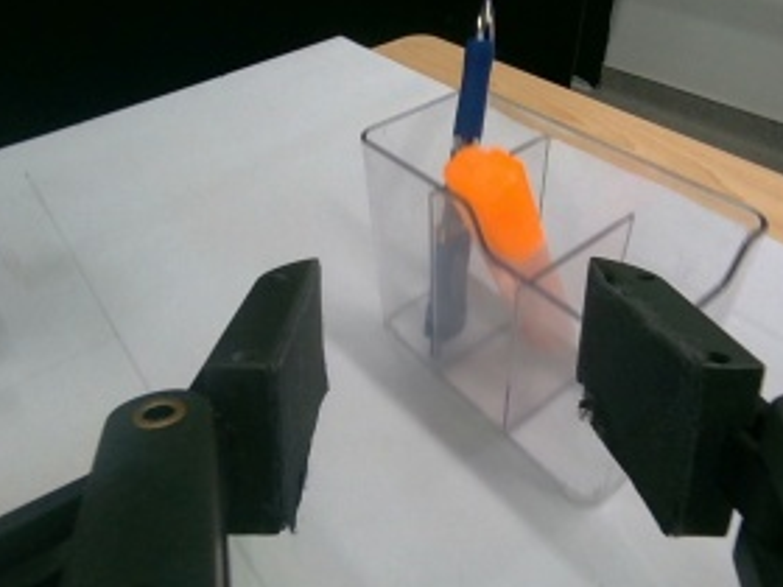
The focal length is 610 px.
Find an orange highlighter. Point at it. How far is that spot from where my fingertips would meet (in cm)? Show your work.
Where the fingertips would meet: pixel (447, 308), depth ≈ 11.2 cm
Orange highlighter: pixel (485, 169), depth ≈ 18.8 cm
Ahead = object depth - fingertip depth = 18.8 - 11.2 = 7.6 cm
Right of the fingertips ≈ 1.8 cm
Down from the fingertips ≈ -3.9 cm
Straight-line distance = √(ahead² + right² + down²) = √(7.6² + 1.8² + (-3.9)²) = 8.7 cm
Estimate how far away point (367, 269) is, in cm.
32.3
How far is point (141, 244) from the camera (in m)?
0.35
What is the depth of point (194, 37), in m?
0.97
